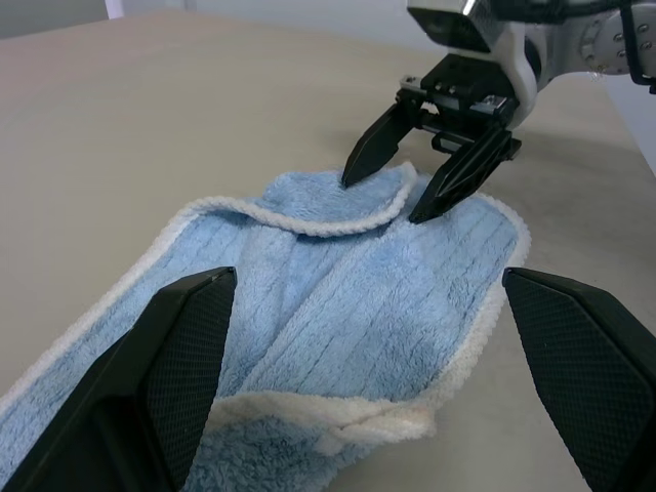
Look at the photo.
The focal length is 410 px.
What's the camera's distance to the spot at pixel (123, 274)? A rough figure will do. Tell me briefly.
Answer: 21 centimetres.
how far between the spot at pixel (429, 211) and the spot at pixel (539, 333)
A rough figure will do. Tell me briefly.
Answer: I'd say 14 centimetres.
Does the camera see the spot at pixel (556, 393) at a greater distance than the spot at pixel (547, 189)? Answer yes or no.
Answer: no
